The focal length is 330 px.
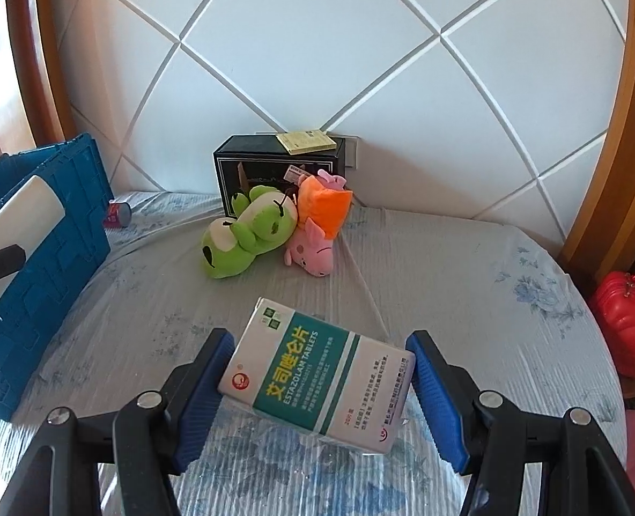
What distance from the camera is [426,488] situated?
13.65 inches

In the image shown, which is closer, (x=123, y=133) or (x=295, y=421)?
(x=295, y=421)

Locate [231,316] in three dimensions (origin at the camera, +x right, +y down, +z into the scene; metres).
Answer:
(-0.155, 0.107, 0.580)

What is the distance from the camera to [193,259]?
0.69 m

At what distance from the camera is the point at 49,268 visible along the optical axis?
461 mm

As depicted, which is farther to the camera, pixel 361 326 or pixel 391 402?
pixel 361 326

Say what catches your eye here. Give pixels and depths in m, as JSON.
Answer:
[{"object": "tablet box", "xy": [318, 381], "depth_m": 0.098}]

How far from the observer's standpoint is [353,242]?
0.73 metres

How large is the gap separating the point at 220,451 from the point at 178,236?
52.9cm

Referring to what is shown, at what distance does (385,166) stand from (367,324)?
0.40 metres

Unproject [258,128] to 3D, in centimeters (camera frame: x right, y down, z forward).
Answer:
(-14.7, -32.1, 76.6)

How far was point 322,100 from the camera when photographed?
0.69 m

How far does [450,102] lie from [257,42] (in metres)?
0.45

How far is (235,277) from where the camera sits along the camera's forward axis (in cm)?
65.3

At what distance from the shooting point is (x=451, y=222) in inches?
30.82

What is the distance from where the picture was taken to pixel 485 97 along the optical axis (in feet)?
1.97

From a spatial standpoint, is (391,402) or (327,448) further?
(327,448)

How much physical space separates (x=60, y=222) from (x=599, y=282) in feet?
4.20
